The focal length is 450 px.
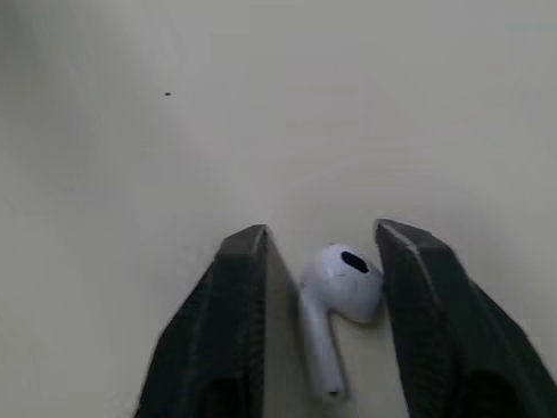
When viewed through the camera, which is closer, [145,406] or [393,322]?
[145,406]

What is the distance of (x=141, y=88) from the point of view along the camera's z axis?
12.4cm

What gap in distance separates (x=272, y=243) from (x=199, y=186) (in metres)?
0.024

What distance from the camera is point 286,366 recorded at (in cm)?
9.3

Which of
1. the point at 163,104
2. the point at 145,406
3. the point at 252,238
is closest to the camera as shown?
the point at 145,406

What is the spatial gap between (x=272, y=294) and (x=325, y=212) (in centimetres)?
2.3

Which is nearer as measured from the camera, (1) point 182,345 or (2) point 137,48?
(1) point 182,345

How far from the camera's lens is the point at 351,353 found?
0.307ft

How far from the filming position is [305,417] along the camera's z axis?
0.293 feet

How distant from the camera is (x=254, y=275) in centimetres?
7.6

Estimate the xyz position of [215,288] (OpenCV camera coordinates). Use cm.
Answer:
(-1.0, 1.3, 7.2)

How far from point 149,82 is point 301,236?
63 mm

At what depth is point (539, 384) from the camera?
0.061 meters

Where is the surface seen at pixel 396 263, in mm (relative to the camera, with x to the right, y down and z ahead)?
(22, 10, 81)

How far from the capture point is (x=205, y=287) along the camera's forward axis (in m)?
0.072

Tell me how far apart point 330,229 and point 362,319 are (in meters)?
0.022

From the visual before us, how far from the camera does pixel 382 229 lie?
0.291 ft
